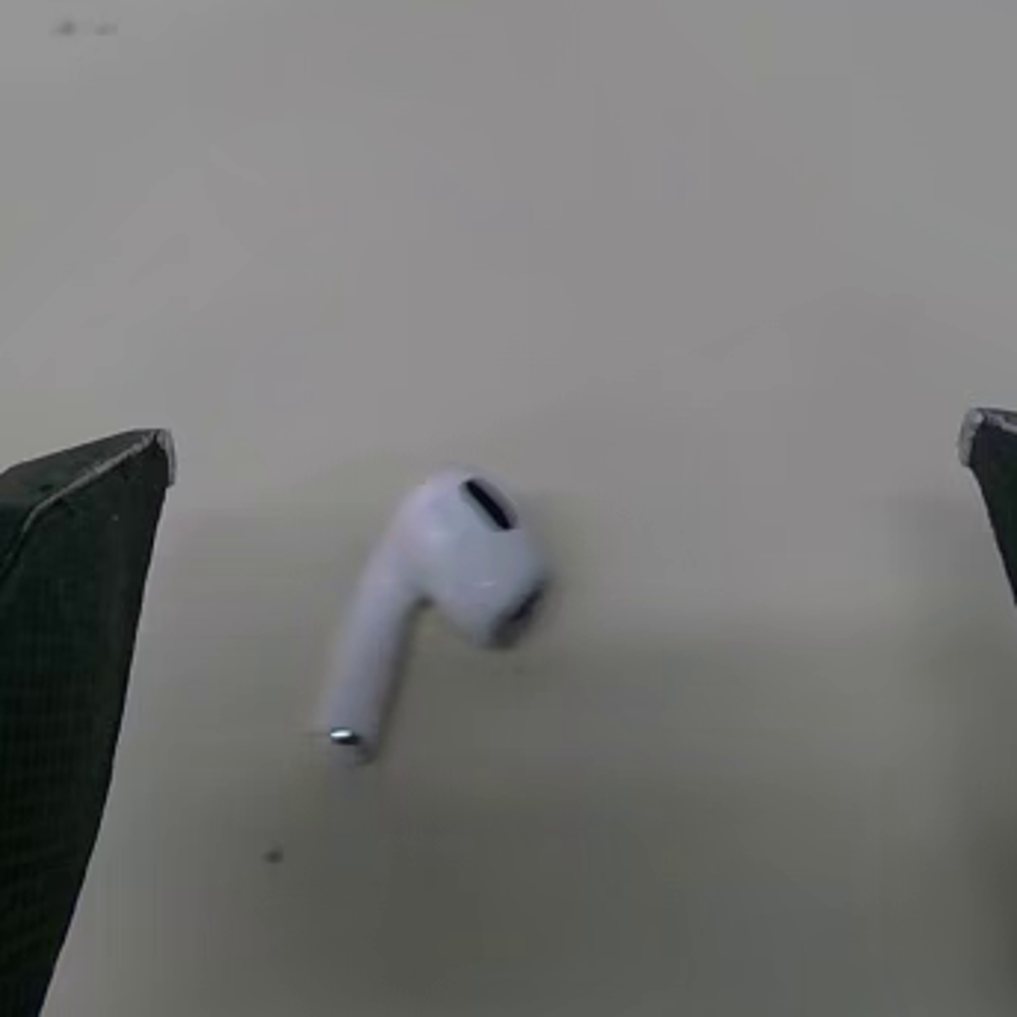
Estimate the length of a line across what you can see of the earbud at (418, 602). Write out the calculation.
True size ≈ 2.4 cm
Endpoints: (329, 676), (521, 518)
Size in the image = √((521 - 329)² + (676 - 518)²) = 249 px
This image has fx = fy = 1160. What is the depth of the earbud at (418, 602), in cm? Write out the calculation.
Distance = focal length · true size / size in the image = 1160 · 2.4 / 249 = 11.2 cm
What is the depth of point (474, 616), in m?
0.11
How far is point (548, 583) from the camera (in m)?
0.12
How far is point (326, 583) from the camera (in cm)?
11.7
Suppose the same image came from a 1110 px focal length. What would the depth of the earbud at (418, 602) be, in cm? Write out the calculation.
Distance = focal length · true size / size in the image = 1110 · 2.4 / 249 = 10.7 cm
